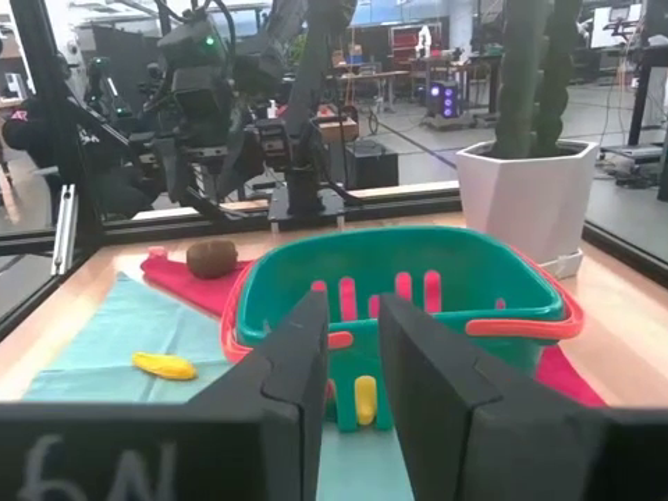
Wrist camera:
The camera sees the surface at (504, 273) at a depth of 37 centimetres.
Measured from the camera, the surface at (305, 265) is 42 centimetres away.
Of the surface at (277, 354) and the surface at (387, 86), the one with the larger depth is the surface at (387, 86).
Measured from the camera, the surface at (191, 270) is 58 centimetres away.
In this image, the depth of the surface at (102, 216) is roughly 74 centimetres.
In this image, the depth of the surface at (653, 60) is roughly 309 centimetres.
